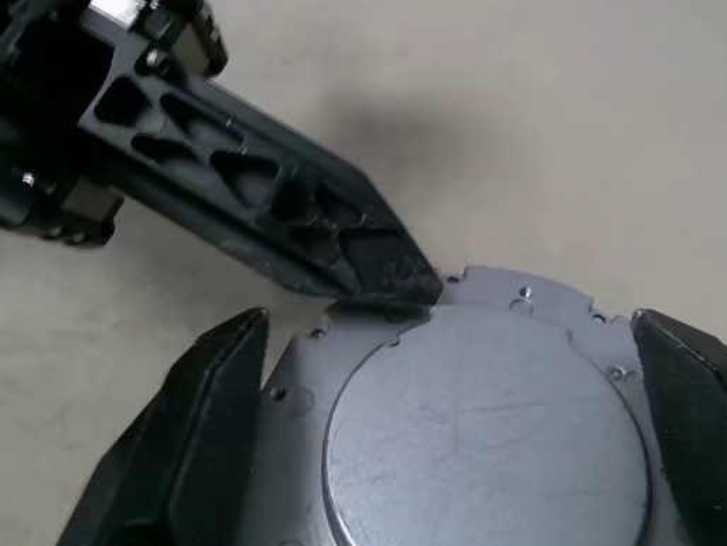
1. Could you estimate how far the lid @ [473, 447] is from the camera? No need to be exact. Reply in plain English.
From the viewpoint of this photo, the lid @ [473, 447] is 9 cm away.
2. What's the camera's distance to the point at [205, 359]? No need to be exact. Reply in plain English.
The point at [205, 359] lies at roughly 8 cm from the camera.
3. Could you tell me how far apart the point at [205, 359] and the lid @ [473, 447] really are? No need to be exact. Reply in plain English.
Between the point at [205, 359] and the lid @ [473, 447], the distance is 4 cm.
4. distance camera the point at [655, 337]
No need to be exact. Reply in plain English.
The z-distance from the camera to the point at [655, 337] is 9 cm.
